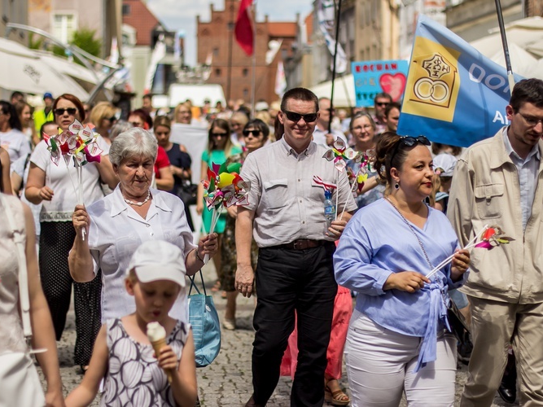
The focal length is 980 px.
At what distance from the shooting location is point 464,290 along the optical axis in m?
5.77

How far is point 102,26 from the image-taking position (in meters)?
55.7

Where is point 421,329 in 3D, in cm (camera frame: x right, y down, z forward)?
(75, 63, 489)

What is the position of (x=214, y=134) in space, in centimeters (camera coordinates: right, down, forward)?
(-66, -79, 1127)

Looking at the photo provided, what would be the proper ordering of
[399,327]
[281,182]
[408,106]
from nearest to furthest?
[399,327] < [281,182] < [408,106]

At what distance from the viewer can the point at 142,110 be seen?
10.7m

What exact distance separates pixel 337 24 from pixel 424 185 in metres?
5.42

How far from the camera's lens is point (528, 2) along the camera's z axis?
2008 centimetres

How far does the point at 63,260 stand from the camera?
7.89 meters

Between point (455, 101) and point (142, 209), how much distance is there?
3272 millimetres

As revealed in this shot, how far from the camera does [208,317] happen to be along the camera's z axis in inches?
215

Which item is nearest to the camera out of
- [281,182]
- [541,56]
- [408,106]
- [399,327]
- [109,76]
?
[399,327]

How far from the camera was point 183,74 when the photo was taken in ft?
216

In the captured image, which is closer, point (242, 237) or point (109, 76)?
point (242, 237)

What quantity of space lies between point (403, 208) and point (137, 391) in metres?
1.98

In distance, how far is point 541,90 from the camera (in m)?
5.57

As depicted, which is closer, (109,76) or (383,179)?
(383,179)

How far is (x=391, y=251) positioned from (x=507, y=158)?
1125 mm

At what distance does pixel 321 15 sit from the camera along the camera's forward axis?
75.1ft

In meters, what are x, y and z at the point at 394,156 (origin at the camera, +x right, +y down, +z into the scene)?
(0.66, -0.25, 5.21)

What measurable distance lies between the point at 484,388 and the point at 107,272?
2.26 m

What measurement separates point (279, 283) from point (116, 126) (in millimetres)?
2534

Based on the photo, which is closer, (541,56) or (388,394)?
(388,394)
